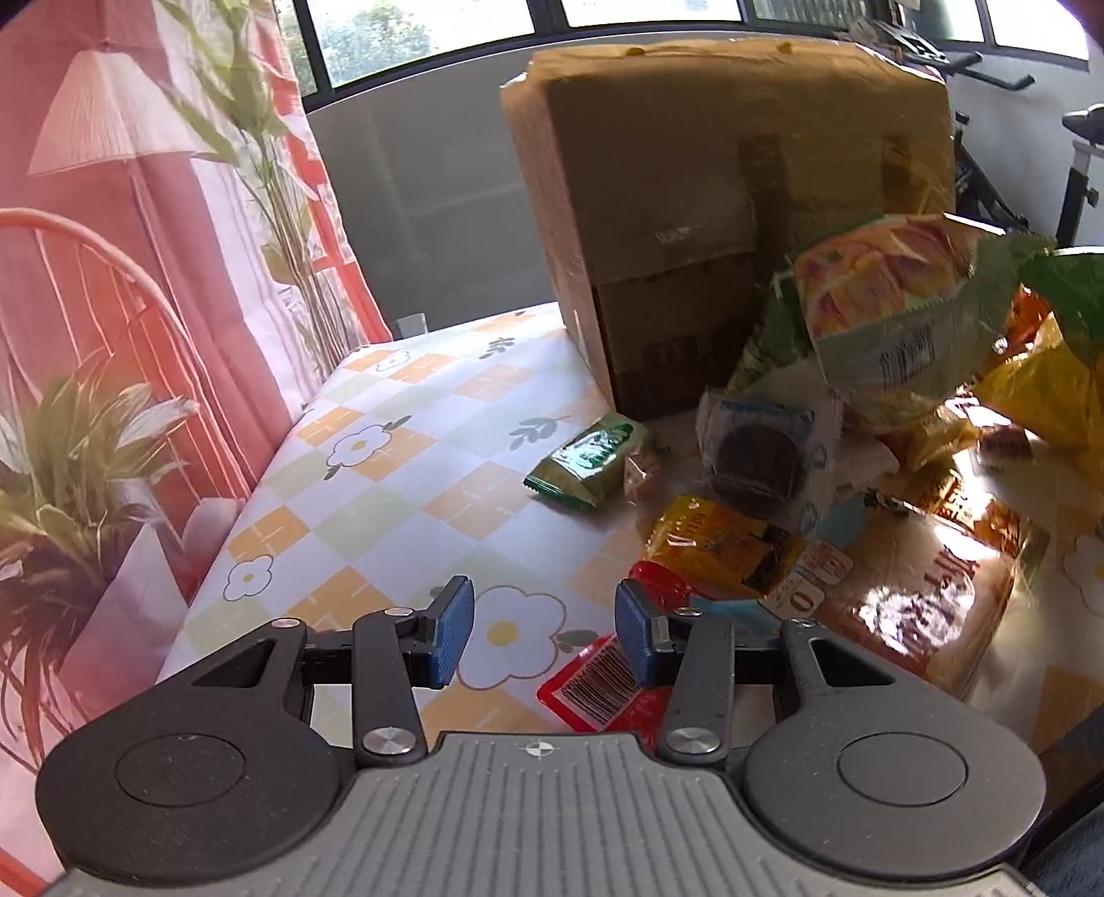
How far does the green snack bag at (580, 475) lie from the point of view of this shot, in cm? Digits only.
26.9
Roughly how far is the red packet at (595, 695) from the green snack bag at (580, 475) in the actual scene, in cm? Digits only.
12.2
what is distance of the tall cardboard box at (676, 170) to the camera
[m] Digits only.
0.233
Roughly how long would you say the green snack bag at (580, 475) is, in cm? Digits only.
6.6
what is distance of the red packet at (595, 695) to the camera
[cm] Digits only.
17.7
